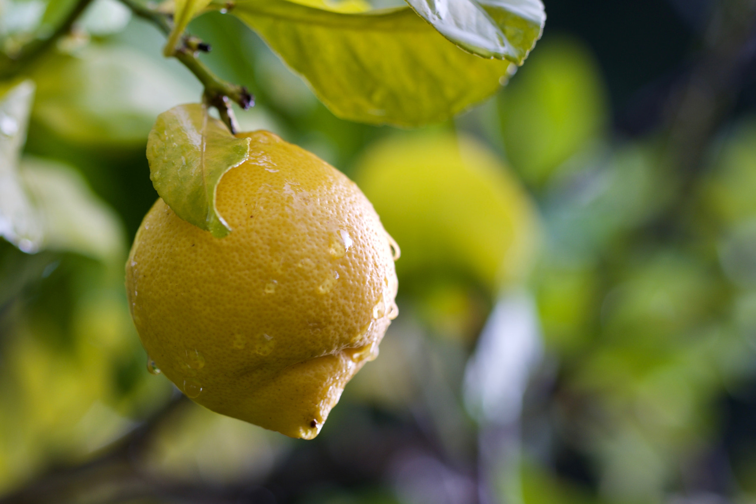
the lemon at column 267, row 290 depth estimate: 8.3 inches.
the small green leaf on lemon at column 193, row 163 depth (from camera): 8.2 inches.
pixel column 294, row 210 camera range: 8.6 inches.
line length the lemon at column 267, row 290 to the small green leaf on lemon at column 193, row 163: 1.4 inches.
